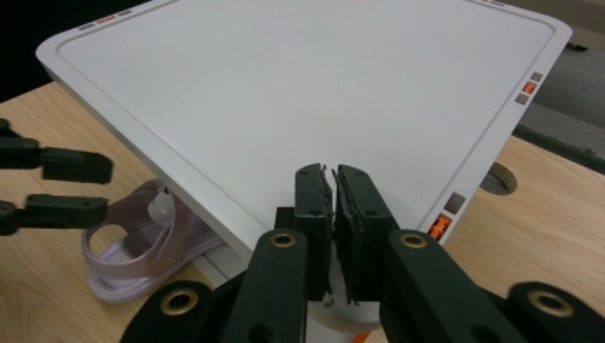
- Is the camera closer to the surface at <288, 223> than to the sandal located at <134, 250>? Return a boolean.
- True
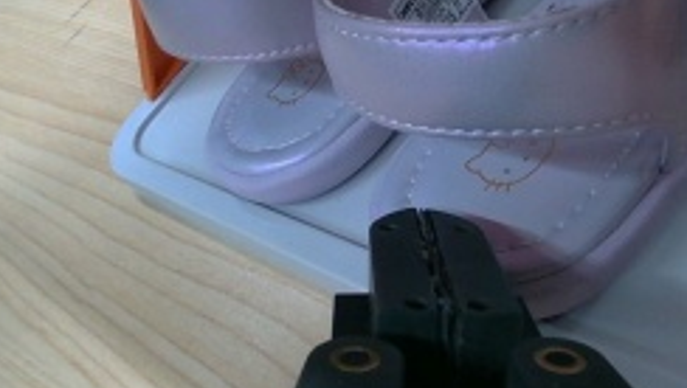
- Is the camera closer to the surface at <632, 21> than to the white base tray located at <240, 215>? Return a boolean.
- True
